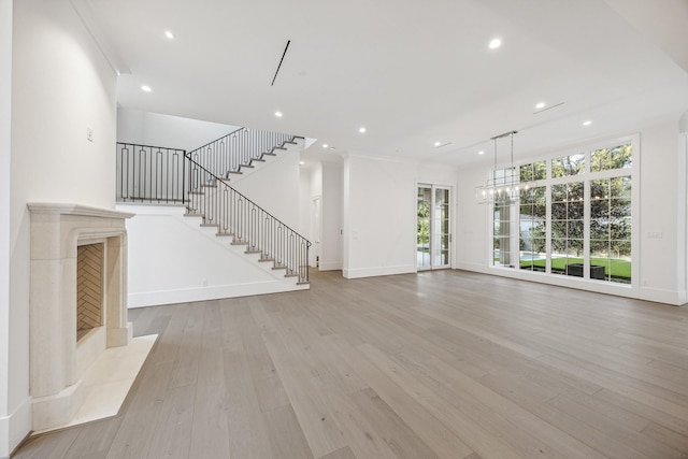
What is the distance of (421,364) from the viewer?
256 centimetres

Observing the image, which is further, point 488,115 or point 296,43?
point 488,115

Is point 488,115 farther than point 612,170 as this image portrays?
No

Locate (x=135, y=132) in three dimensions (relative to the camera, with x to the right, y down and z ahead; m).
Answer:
(-5.40, -2.51, 6.59)

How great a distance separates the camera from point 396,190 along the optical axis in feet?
25.2

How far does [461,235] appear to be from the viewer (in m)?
8.68

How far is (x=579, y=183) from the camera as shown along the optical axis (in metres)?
6.04

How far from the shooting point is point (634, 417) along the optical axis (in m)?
1.84

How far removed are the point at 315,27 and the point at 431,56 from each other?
4.57ft

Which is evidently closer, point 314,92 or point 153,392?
point 153,392

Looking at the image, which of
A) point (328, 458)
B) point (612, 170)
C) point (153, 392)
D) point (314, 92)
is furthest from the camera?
point (612, 170)

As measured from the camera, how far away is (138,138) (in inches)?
260

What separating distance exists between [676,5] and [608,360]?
10.2ft

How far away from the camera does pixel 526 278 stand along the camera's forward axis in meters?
6.88

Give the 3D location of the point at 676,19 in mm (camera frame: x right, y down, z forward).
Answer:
(2413, -1520, 1844)

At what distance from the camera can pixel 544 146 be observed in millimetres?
6258

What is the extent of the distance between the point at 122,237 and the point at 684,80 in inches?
292

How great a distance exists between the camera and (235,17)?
2508 mm

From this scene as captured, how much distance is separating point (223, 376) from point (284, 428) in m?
0.95

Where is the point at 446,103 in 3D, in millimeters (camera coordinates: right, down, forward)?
(1696, -2078, 4199)

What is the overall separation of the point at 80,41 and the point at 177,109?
7.15 feet

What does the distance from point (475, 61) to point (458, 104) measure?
118 centimetres

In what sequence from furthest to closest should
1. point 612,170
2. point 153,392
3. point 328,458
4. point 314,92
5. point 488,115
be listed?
point 612,170
point 488,115
point 314,92
point 153,392
point 328,458
